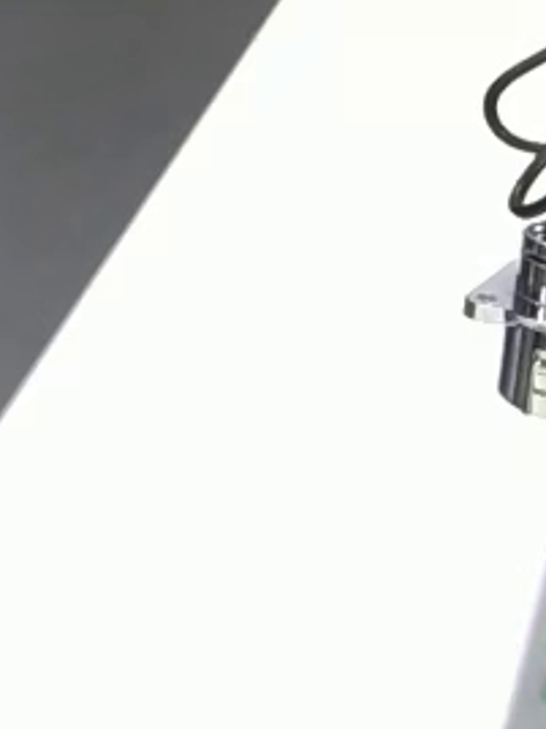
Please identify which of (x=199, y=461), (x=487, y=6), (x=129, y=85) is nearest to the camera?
(x=199, y=461)

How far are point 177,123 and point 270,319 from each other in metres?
1.256

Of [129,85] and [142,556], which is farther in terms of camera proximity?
[129,85]

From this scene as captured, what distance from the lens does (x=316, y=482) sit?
56.5cm

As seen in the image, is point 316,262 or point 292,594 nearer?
point 292,594

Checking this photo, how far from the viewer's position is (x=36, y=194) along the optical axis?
1714 mm

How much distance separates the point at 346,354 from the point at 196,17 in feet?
5.071

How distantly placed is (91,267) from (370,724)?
47.36 inches

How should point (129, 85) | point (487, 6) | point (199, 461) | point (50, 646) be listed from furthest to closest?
1. point (129, 85)
2. point (487, 6)
3. point (199, 461)
4. point (50, 646)

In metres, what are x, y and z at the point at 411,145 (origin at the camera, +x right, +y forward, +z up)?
(0.092, 0.720, 0.147)

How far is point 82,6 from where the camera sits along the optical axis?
2031mm

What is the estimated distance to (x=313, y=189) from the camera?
2.284ft

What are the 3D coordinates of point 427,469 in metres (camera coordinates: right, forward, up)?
(0.076, 0.571, -0.051)

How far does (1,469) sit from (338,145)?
12.47 inches

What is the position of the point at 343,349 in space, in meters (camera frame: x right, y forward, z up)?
(0.038, 0.618, 0.010)

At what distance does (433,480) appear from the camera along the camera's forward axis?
22.37 inches

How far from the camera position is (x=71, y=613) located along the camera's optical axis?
519 mm

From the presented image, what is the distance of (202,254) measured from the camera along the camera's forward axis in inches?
26.02

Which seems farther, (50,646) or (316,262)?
(316,262)

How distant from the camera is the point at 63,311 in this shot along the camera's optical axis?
156.6 cm

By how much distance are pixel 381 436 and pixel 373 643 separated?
112mm

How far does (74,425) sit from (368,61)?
36.5cm

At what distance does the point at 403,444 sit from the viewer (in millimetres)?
580
